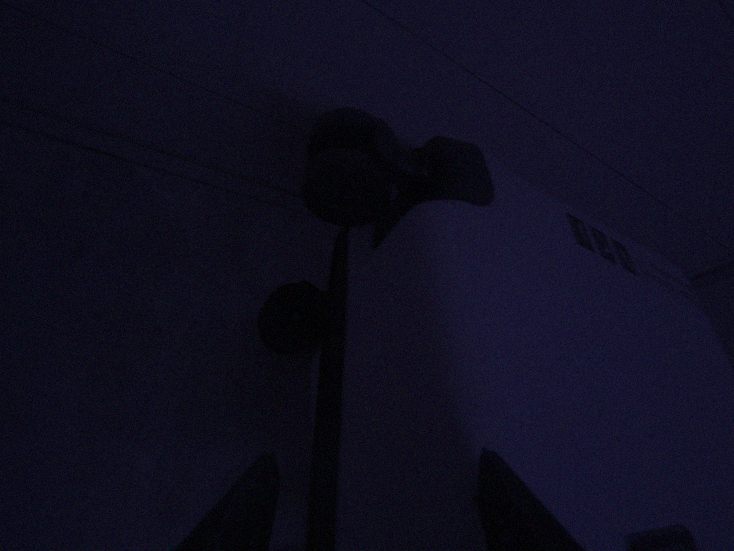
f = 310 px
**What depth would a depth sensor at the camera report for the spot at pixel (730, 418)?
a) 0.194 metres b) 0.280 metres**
a

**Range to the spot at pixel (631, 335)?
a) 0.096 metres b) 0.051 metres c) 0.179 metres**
c

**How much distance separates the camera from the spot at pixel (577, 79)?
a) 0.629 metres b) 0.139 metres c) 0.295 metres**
c

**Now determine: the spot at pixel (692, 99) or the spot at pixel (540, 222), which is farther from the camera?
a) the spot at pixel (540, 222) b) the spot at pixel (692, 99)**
b

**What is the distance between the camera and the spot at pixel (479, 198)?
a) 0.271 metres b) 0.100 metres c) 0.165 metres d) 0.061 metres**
c

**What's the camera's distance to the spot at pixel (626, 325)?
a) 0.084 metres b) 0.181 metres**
b

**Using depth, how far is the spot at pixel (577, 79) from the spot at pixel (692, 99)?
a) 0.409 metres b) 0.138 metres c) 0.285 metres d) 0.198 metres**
b

